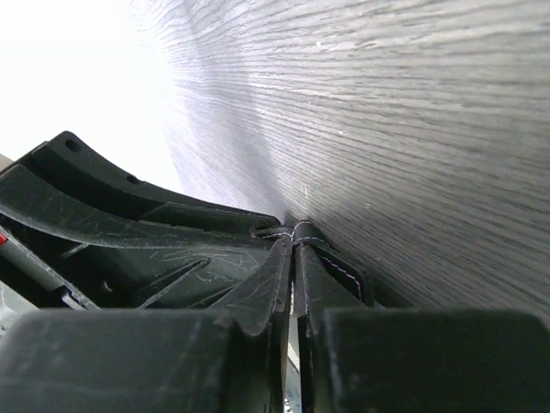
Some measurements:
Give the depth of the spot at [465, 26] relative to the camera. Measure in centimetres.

6.2 cm

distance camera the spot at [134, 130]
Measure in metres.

0.633 m

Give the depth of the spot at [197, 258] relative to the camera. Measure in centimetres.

17.1 cm

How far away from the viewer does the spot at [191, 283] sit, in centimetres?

17.6 cm

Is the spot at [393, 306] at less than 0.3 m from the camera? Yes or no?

Yes

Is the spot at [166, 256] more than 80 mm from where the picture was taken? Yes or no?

Yes

